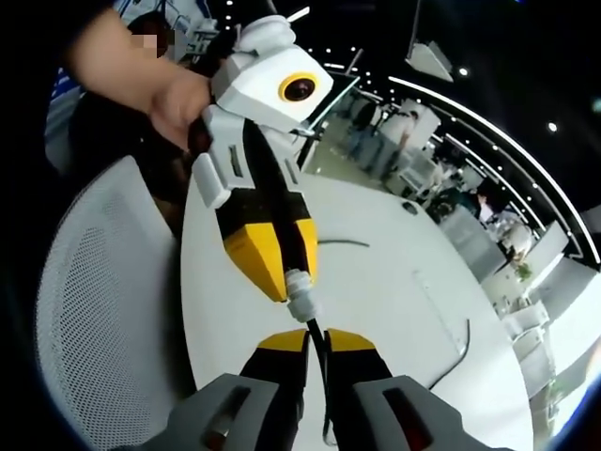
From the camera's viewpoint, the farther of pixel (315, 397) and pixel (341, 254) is pixel (341, 254).
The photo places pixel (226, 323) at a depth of 24.0cm.
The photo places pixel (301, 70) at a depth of 9.5cm.
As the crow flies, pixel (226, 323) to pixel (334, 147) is 428.7cm.
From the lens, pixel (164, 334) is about 18.8cm away.
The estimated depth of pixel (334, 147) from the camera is 398.3cm.
